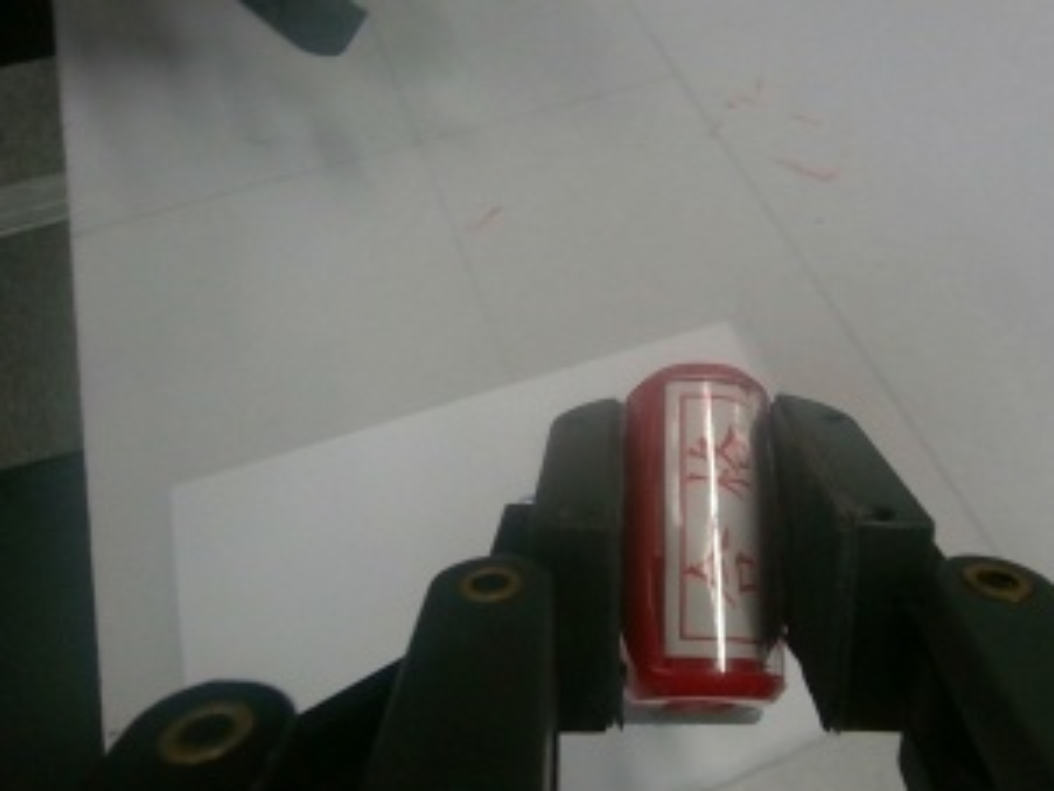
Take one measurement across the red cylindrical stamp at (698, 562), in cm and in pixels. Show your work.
Physical size ≈ 4.2 cm
Edges: (689, 365), (706, 711)
Apparent size = sqrt((706 - 689)^2 + (711 - 365)^2) = 346 px
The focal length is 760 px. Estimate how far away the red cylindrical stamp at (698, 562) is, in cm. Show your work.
Depth = focal length * physical size / apparent size = 760 * 4.2 / 346 = 9.2 cm
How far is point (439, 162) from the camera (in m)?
0.241
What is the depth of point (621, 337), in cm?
21.0
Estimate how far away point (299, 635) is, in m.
0.168
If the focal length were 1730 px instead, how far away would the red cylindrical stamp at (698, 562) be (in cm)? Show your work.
Depth = focal length * physical size / apparent size = 1730 * 4.2 / 346 = 21.0 cm
